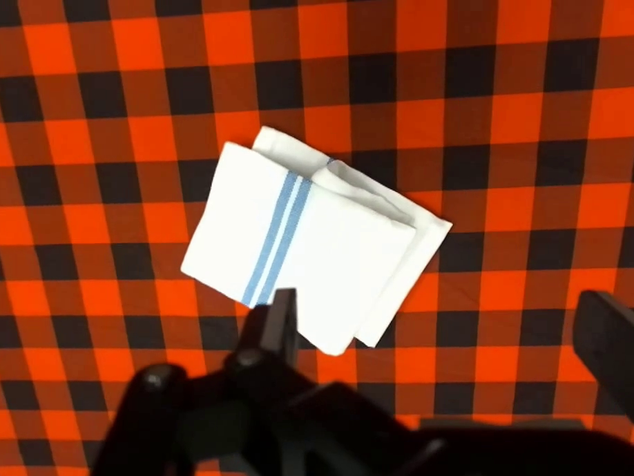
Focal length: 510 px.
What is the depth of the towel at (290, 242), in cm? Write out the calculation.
Real span: about 18.3 cm
Edges: (209, 196), (381, 293)
Span in the image = sqrt((381 - 209)^2 + (293 - 196)^2) = 197 px
Distance = focal length * real span / span in the image = 510 * 18.3 / 197 = 47.4 cm
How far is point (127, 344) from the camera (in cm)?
54.8
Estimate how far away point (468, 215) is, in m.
0.469
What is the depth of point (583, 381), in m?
0.517
